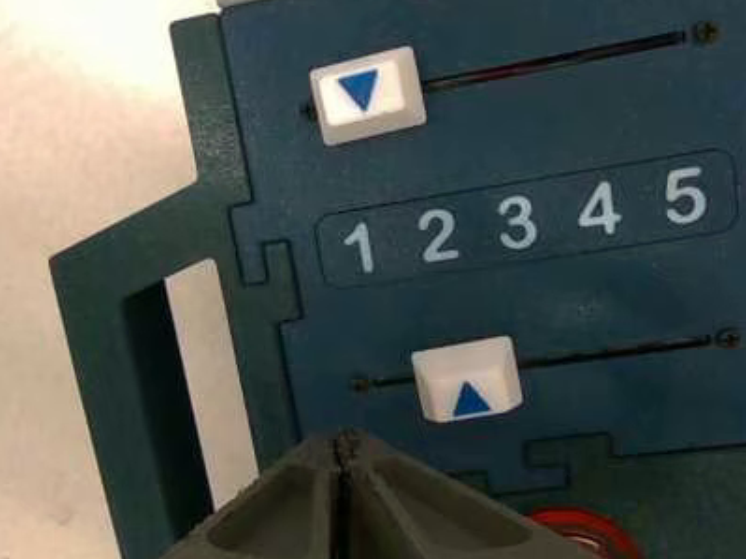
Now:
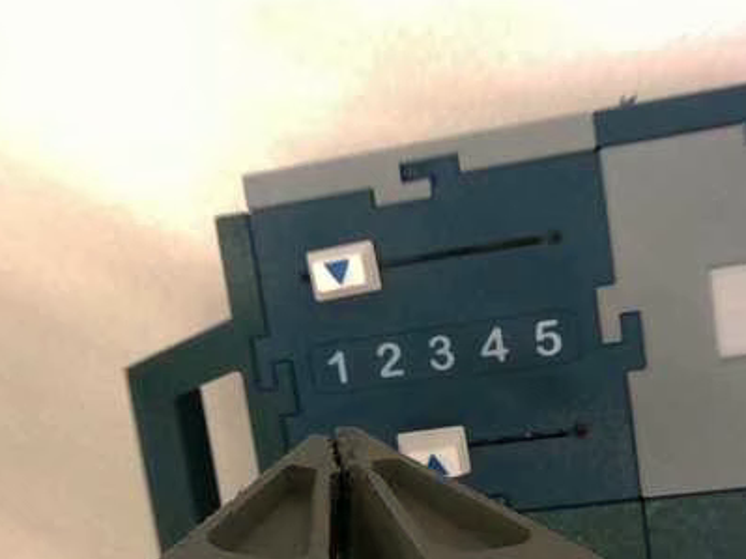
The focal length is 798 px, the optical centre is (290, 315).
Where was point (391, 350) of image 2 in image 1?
[440, 220]
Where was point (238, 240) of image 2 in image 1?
[205, 56]
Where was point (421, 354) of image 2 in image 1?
[486, 225]
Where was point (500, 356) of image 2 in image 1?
[608, 225]
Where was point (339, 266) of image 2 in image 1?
[361, 85]
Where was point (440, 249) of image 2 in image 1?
[518, 59]
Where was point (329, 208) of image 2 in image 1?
out of view
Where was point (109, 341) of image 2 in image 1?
[57, 233]
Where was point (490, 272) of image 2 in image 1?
[598, 92]
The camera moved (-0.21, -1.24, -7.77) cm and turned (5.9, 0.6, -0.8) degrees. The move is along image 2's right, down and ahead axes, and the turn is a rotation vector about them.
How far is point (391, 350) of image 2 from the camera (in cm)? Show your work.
Same point in image 1: (440, 220)
Lens distortion: small
Corrected for the turn = (440, 220) rotated by (-5.9, -0.6, 0.8) degrees = (431, 305)
Parallax in y = 305 − 350 = -45 px
Pixels from centre = 305 − 315 = -10 px
Depth = (focal length × move down − pixels from centre × move ahead) / parallax = (798 × (-1.24) − (-10) × (-7.77)) / (-45) = (-989.52 − 77.7) / (-45) = -1067.22 / (-45) = 23.7 cm
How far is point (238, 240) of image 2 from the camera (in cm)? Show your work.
Same point in image 1: (205, 56)
Lens distortion: small
Corrected for the turn = (205, 56) rotated by (-5.9, -0.6, 0.8) degrees = (202, 143)
Parallax in y = 143 − 240 = -97 px
Pixels from centre = 143 − 315 = -172 px
Depth = (focal length × move down − pixels from centre × move ahead) / parallax = (798 × (-1.24) − (-172) × (-7.77)) / (-97) = (-989.52 − 1336.44) / (-97) = -2325.96 / (-97) = 24.0 cm
